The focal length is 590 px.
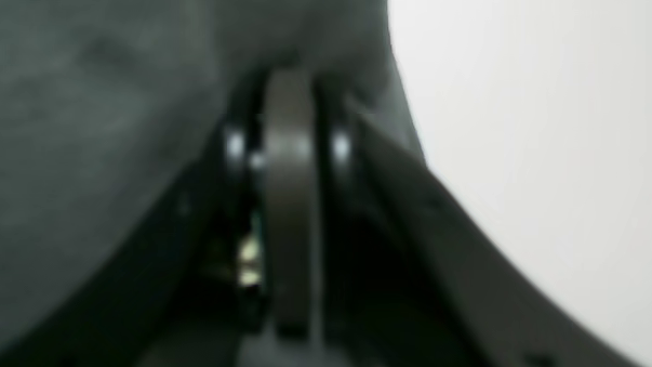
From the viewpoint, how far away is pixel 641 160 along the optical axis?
140mm

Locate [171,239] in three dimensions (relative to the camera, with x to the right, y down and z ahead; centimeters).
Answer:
(-2.0, 0.7, 7.7)

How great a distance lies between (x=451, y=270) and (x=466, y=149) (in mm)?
70

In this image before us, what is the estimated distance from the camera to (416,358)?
7.8cm

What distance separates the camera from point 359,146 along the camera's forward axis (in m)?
0.094

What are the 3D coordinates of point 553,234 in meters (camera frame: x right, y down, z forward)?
(0.052, 0.011, 0.139)

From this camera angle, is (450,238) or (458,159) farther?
(458,159)

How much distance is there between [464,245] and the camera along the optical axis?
0.076 metres

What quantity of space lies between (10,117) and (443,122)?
0.096 metres

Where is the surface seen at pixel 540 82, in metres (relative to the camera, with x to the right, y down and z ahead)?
(0.049, -0.023, 0.137)

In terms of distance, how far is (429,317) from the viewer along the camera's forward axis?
0.232 feet

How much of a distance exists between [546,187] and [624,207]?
19 mm

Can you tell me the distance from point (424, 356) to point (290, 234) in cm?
3.0

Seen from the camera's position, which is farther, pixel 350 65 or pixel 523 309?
pixel 350 65

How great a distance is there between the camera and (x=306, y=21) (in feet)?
0.415

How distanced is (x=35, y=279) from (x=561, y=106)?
0.407 ft

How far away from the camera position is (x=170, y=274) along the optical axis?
7.0 cm

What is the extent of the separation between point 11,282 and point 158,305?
0.080 meters

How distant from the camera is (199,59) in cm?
12.7

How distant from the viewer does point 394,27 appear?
5.17 inches
